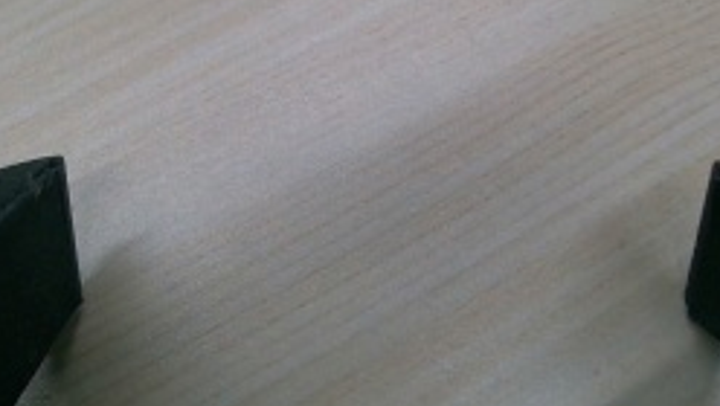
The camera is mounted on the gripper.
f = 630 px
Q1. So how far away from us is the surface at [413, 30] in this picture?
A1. Depth: 12.0 centimeters.

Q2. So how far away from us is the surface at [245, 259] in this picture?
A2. Depth: 10.4 centimeters.

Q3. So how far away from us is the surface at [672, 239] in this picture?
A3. Depth: 11.0 centimeters.

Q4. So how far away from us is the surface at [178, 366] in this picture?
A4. Depth: 9.8 centimeters.

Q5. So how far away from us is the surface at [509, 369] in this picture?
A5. Depth: 10.1 centimeters.

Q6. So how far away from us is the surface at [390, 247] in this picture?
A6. Depth: 10.6 centimeters.

